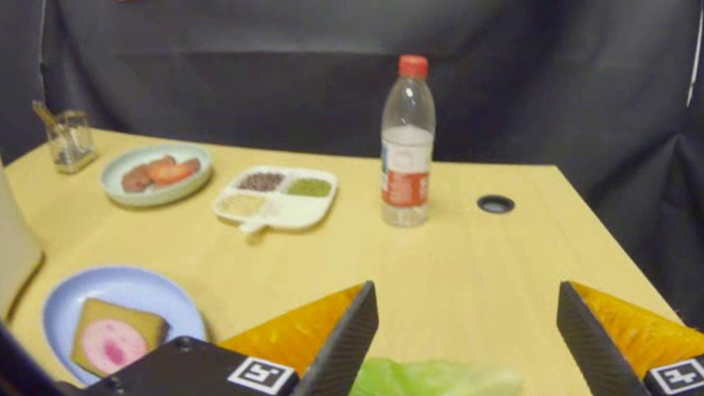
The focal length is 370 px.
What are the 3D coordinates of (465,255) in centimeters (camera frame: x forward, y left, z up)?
(41.5, -12.7, -8.0)

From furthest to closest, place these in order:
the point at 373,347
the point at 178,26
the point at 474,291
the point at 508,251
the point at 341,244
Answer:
the point at 178,26 > the point at 341,244 > the point at 508,251 > the point at 474,291 > the point at 373,347

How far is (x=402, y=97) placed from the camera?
1.295 feet

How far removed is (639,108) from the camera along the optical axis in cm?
59.9

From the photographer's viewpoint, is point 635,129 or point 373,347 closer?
point 373,347

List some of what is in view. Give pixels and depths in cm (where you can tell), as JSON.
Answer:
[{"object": "water bottle", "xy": [409, 145]}, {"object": "desk", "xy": [472, 267], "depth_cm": 39.5}]

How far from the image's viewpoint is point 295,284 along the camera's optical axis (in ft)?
1.264

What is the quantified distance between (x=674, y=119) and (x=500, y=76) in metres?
0.432

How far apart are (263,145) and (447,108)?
42.8 centimetres

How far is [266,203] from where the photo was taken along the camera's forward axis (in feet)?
1.687

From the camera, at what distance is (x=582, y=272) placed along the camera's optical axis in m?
0.353

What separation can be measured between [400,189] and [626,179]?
0.632 meters

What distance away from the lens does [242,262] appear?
0.417 meters

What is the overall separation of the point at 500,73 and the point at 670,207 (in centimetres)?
55.5

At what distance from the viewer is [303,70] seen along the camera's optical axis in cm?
73.2

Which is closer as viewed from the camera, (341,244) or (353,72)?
(341,244)

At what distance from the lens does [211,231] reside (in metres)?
0.473

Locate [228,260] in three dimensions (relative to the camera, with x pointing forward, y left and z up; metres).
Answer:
(0.419, 0.153, -0.089)
